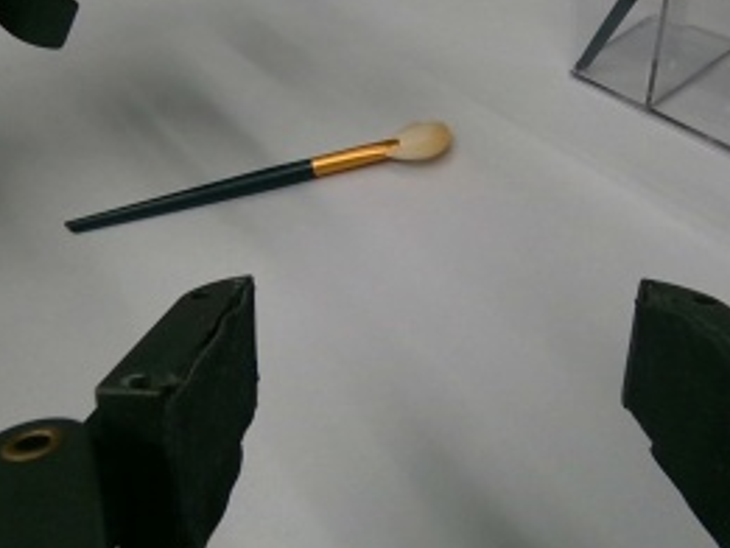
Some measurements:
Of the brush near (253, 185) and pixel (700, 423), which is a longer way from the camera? the brush near (253, 185)
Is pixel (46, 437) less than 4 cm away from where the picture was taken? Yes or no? no
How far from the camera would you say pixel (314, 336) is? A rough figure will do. 20 cm
